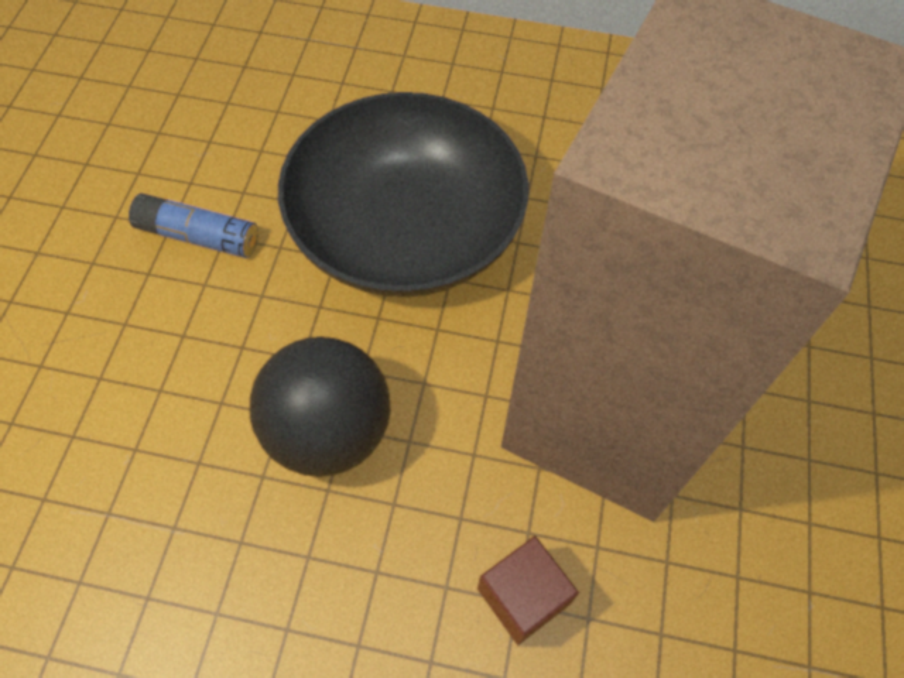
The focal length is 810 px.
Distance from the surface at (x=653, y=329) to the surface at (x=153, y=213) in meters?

~0.309 meters

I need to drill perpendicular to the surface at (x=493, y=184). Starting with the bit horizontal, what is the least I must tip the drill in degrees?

~46°

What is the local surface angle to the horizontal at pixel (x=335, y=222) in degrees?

~26°

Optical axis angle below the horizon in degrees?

~62°

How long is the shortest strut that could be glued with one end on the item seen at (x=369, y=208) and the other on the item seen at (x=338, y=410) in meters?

~0.035 meters

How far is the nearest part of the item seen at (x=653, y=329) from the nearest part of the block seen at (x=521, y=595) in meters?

~0.041 meters

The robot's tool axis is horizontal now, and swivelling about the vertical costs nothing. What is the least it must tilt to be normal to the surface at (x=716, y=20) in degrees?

~90°

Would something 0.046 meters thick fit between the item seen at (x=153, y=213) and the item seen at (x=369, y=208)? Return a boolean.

False

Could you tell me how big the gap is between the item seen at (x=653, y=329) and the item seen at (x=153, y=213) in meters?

~0.176 meters

